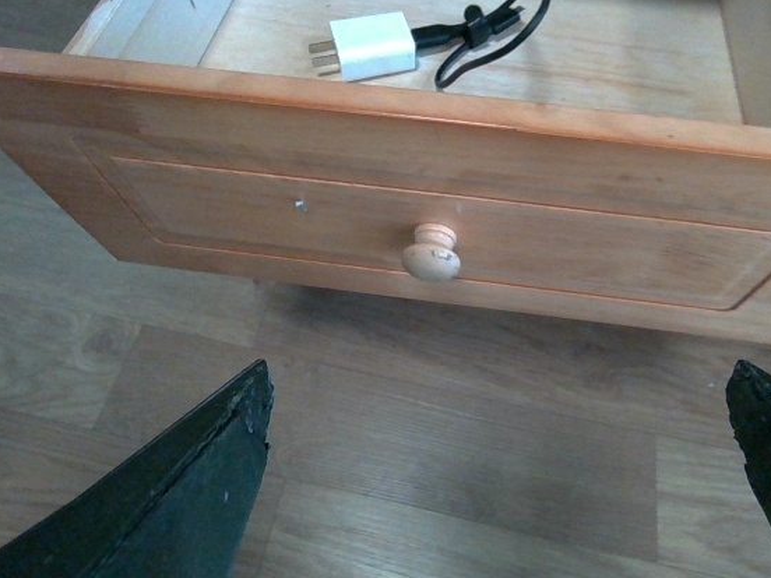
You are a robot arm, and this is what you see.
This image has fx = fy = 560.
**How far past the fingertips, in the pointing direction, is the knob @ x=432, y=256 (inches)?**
4.6 inches

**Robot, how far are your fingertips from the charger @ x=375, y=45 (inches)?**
10.5 inches

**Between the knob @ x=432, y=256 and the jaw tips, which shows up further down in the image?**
the jaw tips

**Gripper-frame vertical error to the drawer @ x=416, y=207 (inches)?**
down: 1.1 inches

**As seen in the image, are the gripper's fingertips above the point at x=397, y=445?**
yes

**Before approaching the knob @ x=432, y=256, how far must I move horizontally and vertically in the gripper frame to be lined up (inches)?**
left: 0.5 inches, then down: 1.8 inches

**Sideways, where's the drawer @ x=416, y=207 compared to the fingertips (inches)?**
left: 0.8 inches

